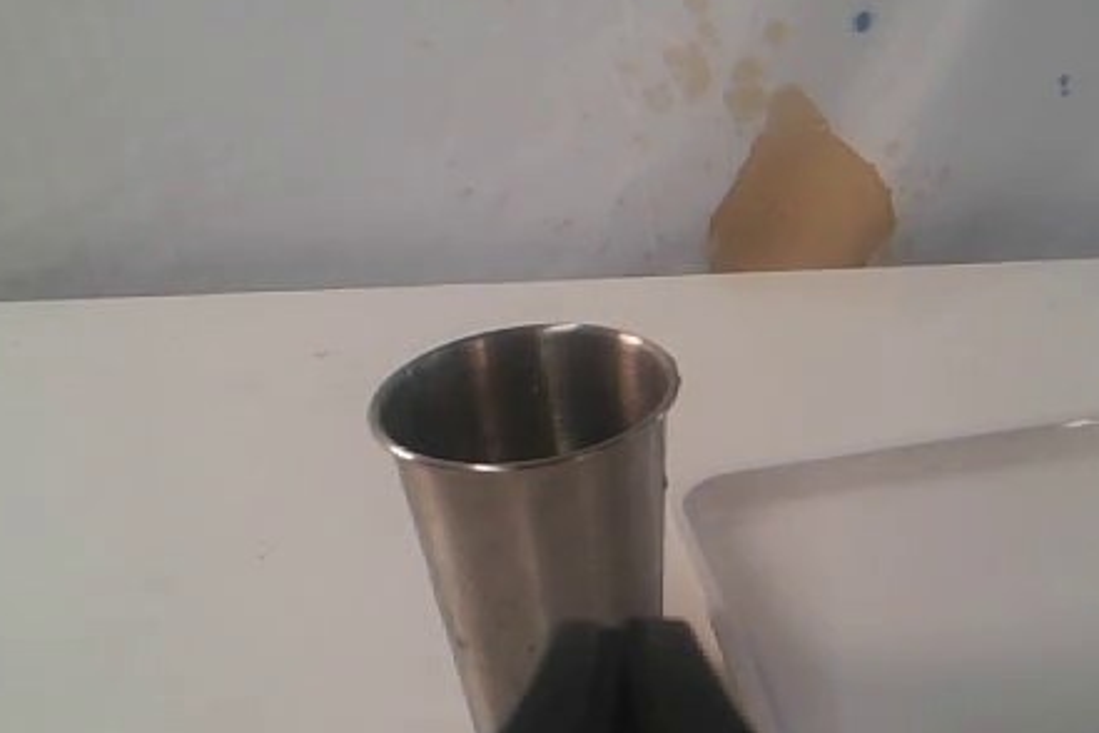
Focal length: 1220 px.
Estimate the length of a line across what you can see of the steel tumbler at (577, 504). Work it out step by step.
Physical span: about 6.9 cm
Opposite edges: (426, 557), (664, 475)
Span in pixels = sqrt((664 - 426)^2 + (557 - 475)^2) = 252 px
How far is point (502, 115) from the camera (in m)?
0.704
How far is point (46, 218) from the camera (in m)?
0.733
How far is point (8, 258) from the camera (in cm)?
74.7
